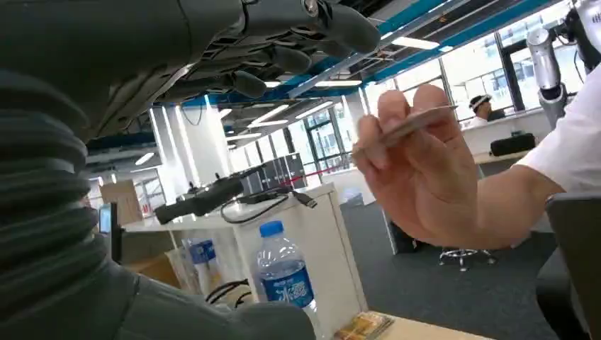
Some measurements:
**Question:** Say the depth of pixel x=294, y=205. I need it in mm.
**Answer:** 486 mm

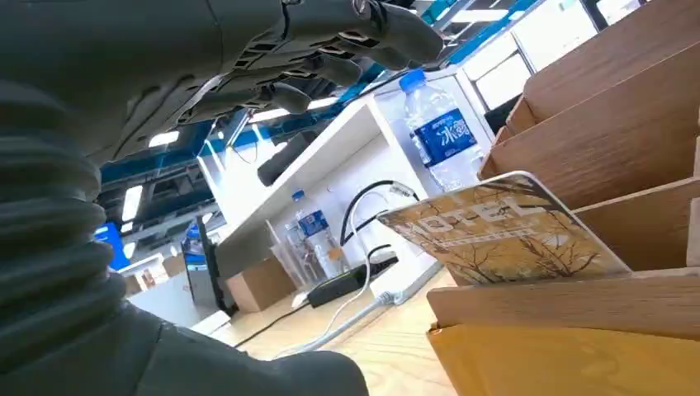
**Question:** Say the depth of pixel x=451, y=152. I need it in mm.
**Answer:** 388 mm

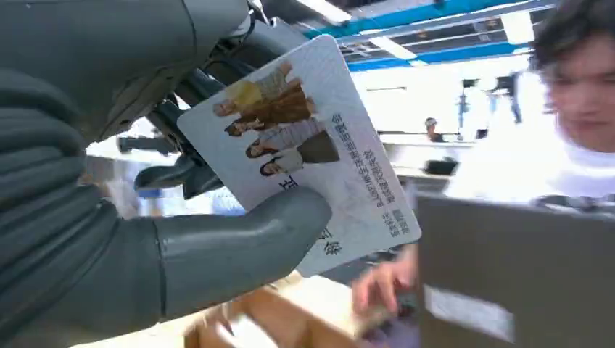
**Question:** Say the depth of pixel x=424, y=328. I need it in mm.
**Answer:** 308 mm

